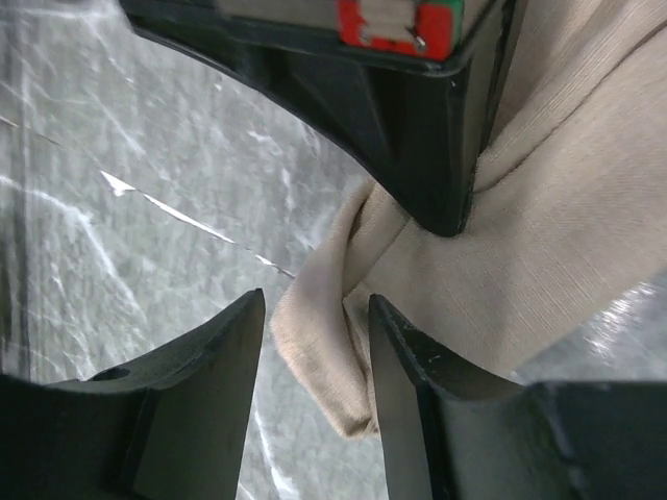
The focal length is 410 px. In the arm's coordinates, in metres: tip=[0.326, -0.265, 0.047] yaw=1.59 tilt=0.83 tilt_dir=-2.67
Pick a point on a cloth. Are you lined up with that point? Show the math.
Cloth: pixel (566, 229)
Going straight down, the gripper lands at: (327, 295)
Offset right in the image ≈ 0.079 m
Offset up in the image ≈ 0.029 m
Image right, in the arm's axes = (cos(yaw), sin(yaw)) = (cos(1.59), sin(1.59)) = (-0.019, 1.000)
Image up, in the arm's axes = (-sin(yaw), cos(yaw)) = (-1.000, -0.019)
Move = offset right × image right + offset up × image up = 0.079 × (-0.019, 1.000) + 0.029 × (-1.000, -0.019) = (-0.031, 0.078) m
Target = tip + move = (0.326, -0.265) + (-0.031, 0.078) = (0.295, -0.187) m
Length of the move = √((-0.031)² + 0.078²) = 0.084 m
Lined up (within 0.02 m)? 0.084 ≥ 0.02, so no
